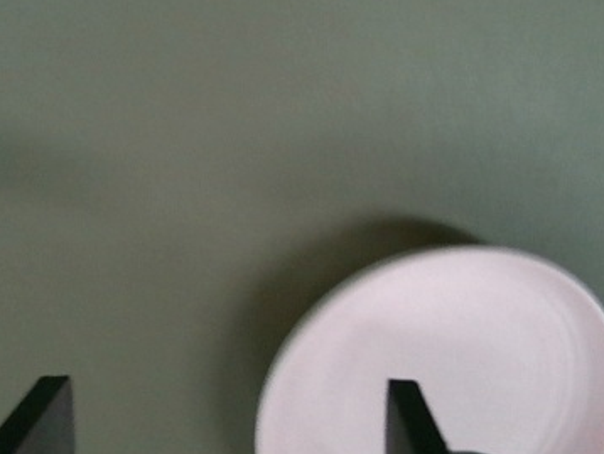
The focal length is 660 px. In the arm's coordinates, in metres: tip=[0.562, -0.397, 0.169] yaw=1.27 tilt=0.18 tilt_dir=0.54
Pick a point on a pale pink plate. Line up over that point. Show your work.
Pale pink plate: at (508, 343)
Going straight down, the gripper lands at: (202, 236)
Offset right in the image ≈ 0.160 m
Offset up in the image ≈ -0.066 m
Image right, in the arm's axes = (cos(yaw), sin(yaw)) = (cos(1.27), sin(1.27)) = (0.296, 0.955)
Image up, in the arm's axes = (-sin(yaw), cos(yaw)) = (-0.955, 0.296)
Move = offset right × image right + offset up × image up = 0.160 × (0.296, 0.955) + (-0.066) × (-0.955, 0.296) = (0.110, 0.133) m
New position = tip + move = (0.562, -0.397) + (0.110, 0.133) = (0.672, -0.264) m
Length of the move = √(0.110² + 0.133²) = 0.173 m
Lined up to begin with (within 0.02 m)? 0.173 ≥ 0.02, so no
